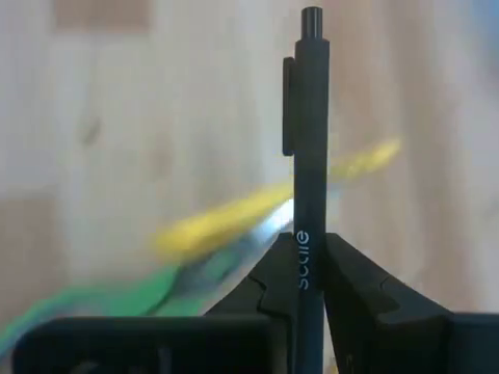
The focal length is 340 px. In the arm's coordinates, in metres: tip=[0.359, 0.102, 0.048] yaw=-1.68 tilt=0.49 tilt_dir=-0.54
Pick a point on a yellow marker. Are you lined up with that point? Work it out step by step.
Yellow marker: at (200, 234)
Where the gripper would land: (266, 236)
Gap right in the image ≈ -0.033 m
Gap up in the image ≈ 0.001 m
Image right, in the arm's axes = (cos(yaw), sin(yaw)) = (cos(-1.68), sin(-1.68)) = (-0.109, -0.994)
Image up, in the arm's axes = (-sin(yaw), cos(yaw)) = (0.994, -0.109)
Move = gap right × image right + gap up × image up = -0.033 × (-0.109, -0.994) + 0.001 × (0.994, -0.109) = (0.005, 0.033) m
Target = tip + move = (0.359, 0.102) + (0.005, 0.033) = (0.364, 0.135) m
Distance to move = √(0.005² + 0.033²) = 0.033 m
Lined up (within 0.02 m)? 0.033 ≥ 0.02, so no
